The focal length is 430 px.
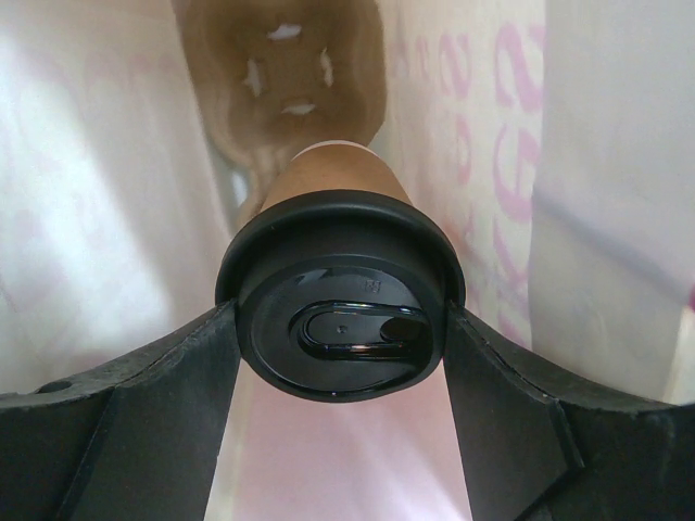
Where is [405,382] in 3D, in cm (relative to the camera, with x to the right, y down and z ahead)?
(1.8, 4.5, 15.6)

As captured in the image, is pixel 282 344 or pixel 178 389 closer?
pixel 178 389

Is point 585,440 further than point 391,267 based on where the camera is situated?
No

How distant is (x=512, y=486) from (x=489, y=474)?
1.5 cm

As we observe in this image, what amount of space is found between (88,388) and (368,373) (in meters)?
0.097

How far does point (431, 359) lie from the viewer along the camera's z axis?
14.6cm

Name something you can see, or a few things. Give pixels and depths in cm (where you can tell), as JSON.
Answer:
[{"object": "takeout coffee", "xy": [339, 327], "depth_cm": 14.4}, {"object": "pulp cup carrier", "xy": [285, 76]}]

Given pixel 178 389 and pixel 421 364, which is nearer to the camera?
pixel 178 389

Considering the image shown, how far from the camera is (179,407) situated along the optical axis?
97mm

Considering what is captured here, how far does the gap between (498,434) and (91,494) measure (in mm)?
76

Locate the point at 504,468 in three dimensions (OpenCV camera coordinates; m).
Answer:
(0.030, 0.042, 0.085)

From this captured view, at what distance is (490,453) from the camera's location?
9.4 centimetres

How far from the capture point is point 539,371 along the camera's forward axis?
0.280ft

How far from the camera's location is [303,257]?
12.5 cm

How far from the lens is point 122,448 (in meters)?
0.074

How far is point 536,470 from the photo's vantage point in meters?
0.070

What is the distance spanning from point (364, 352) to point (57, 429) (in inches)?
4.01

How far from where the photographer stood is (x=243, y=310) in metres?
0.134
